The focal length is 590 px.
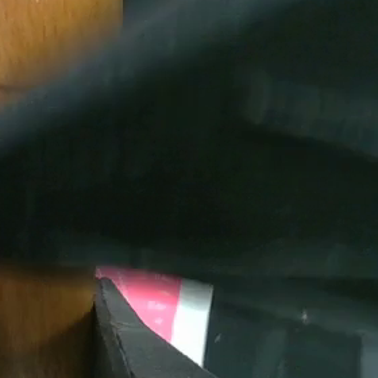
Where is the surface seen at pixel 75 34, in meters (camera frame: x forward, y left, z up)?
(0.076, 0.015, 0.020)

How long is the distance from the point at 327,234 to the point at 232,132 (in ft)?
0.064

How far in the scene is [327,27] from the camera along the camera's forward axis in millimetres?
69

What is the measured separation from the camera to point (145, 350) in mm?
90

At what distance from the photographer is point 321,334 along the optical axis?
0.460 m

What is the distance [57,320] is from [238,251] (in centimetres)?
4.0

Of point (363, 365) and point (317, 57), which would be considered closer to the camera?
point (317, 57)

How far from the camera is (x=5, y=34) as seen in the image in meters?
0.072

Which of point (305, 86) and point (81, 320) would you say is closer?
point (305, 86)

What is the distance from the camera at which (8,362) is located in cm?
10.2

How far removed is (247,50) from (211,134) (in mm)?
10

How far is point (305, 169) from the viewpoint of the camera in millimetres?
76

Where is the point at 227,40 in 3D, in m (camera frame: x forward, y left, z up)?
(0.067, -0.004, 0.016)

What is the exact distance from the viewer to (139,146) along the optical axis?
7.2 centimetres

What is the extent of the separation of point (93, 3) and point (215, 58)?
0.78 inches

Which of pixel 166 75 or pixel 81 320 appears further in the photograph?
pixel 81 320

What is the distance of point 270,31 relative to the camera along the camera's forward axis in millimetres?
68

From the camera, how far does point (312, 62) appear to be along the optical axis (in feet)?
0.230

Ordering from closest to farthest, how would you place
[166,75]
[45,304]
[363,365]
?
[166,75] < [45,304] < [363,365]

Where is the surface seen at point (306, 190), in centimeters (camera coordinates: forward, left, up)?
(7.7, -1.4, 0.0)

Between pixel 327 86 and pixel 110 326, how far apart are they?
2.02 inches

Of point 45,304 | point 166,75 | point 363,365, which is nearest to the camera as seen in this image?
point 166,75
